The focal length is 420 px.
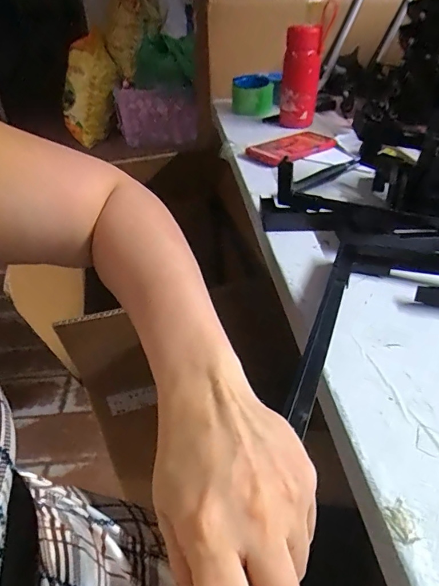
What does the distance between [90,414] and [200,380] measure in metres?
1.09

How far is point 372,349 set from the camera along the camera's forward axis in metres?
0.36

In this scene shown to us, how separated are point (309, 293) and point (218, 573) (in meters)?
0.29

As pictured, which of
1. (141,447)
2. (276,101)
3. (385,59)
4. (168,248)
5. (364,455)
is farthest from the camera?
(385,59)

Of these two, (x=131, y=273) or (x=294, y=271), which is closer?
(x=131, y=273)

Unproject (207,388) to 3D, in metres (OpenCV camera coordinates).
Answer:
(-0.007, 0.053, 0.233)

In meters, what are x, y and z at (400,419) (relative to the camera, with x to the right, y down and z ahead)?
(0.132, 0.092, 0.305)

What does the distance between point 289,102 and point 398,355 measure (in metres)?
0.67

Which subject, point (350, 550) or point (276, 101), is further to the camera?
point (276, 101)

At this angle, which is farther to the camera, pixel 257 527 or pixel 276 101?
pixel 276 101

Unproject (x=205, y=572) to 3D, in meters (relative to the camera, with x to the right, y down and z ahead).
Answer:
(-0.006, 0.114, 0.171)

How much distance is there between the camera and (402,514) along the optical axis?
249 millimetres

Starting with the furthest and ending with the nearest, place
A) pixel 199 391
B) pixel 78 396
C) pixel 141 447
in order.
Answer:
pixel 78 396
pixel 141 447
pixel 199 391

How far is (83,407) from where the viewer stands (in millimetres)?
1254

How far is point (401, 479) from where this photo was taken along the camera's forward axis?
0.27m

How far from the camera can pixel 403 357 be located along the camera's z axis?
1.157 ft

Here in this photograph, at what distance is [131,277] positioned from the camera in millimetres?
306

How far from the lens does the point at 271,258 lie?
49.2 centimetres

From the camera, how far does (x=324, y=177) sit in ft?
2.12

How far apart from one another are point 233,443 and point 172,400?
0.05m

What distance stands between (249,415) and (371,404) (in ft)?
0.44

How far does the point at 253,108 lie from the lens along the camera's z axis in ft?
3.24

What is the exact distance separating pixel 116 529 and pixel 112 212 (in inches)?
12.03
